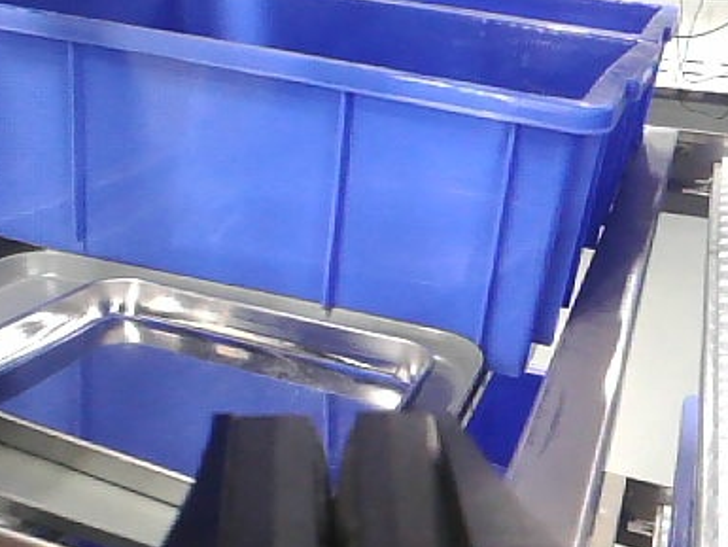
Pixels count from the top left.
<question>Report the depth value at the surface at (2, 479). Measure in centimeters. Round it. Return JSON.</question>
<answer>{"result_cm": 42}</answer>
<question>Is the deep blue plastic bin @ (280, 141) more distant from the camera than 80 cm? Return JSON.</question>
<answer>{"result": false}</answer>
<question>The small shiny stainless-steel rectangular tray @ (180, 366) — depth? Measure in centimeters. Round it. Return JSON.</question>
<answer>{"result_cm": 54}</answer>
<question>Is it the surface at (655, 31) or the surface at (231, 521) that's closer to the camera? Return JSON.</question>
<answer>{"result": "surface at (231, 521)"}</answer>
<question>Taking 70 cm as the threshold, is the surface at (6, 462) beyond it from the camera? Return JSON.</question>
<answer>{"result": false}</answer>
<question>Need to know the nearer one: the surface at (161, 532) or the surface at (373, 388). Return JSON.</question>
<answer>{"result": "surface at (161, 532)"}</answer>
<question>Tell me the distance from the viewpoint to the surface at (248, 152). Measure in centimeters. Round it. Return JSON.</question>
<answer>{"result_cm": 57}</answer>
